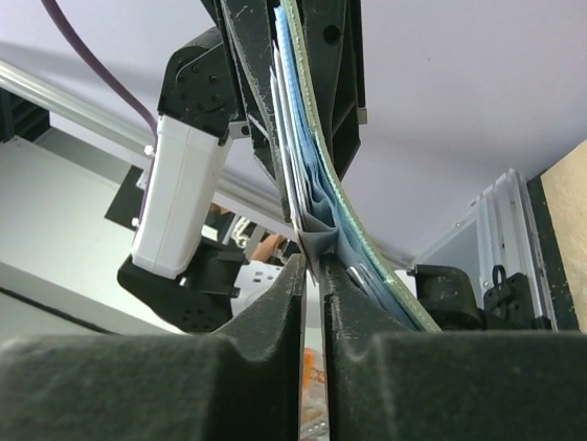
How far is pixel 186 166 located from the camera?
1.187 ft

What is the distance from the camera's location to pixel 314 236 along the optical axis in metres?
0.137

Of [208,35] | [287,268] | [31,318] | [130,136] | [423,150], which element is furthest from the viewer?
[31,318]

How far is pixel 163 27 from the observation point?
0.598 metres

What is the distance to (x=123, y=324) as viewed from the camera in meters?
2.798

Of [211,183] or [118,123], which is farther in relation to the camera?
[118,123]

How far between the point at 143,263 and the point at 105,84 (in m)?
0.425

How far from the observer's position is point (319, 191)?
0.138 meters

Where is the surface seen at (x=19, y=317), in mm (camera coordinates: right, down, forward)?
(-1759, 625, 2716)

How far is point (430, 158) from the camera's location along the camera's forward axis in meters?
0.653

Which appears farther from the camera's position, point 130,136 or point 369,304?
point 130,136

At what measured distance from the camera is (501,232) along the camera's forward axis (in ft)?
1.934

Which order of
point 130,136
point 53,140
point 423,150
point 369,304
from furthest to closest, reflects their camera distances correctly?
1. point 53,140
2. point 130,136
3. point 423,150
4. point 369,304

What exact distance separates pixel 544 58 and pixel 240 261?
45.6 centimetres

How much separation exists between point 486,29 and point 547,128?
0.178 meters

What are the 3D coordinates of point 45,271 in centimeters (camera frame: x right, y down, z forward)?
(-157.2, 32.5, 267.5)

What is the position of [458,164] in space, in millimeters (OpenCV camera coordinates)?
(268, -90, 649)

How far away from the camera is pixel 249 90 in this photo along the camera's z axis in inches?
8.73

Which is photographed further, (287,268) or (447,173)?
(447,173)

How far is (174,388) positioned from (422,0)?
1.849 ft

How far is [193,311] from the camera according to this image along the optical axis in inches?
17.28

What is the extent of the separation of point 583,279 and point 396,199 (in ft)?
1.150

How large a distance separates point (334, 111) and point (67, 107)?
68.7 centimetres
